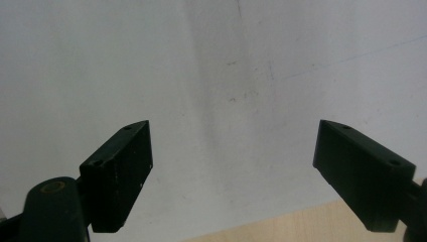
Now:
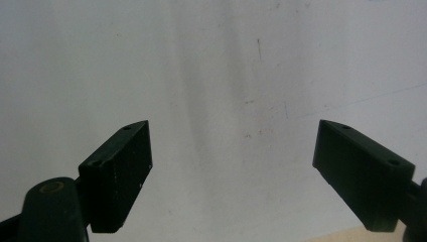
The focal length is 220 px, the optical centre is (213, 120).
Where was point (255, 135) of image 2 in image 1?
[240, 98]
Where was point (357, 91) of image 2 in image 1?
[347, 47]
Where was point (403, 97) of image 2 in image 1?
[399, 52]
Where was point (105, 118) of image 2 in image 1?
[88, 85]
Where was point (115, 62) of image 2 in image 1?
[94, 26]
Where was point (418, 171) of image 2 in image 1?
[420, 135]
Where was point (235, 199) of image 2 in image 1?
[223, 166]
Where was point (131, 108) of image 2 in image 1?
[113, 74]
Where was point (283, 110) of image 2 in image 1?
[268, 71]
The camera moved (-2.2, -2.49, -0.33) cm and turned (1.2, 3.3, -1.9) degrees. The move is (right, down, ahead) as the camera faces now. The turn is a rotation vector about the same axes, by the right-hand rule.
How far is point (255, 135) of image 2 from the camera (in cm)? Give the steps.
Same point in image 1: (240, 98)
Lens distortion: small
Without the rotation = (240, 98) rotated by (-1.2, -3.3, 1.9) degrees = (228, 103)
Parallax in y = 103 − 135 = -32 px
Pixels from centre = 103 − 120 = -17 px
Depth = (focal length × move down − pixels from centre × move ahead) / parallax = (220 × (-2.49) − (-17) × (-0.33)) / (-32) = (-547.8 − 5.61) / (-32) = -553.41 / (-32) = 17.3 cm
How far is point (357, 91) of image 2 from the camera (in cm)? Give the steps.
Same point in image 1: (347, 47)
Lens distortion: small
Without the rotation = (347, 47) rotated by (-1.2, -3.3, 1.9) degrees = (332, 58)
Parallax in y = 58 − 91 = -33 px
Pixels from centre = 58 − 120 = -62 px
Depth = (focal length × move down − pixels from centre × move ahead) / parallax = (220 × (-2.49) − (-62) × (-0.33)) / (-33) = (-547.8 − 20.46) / (-33) = -568.26 / (-33) = 17.2 cm
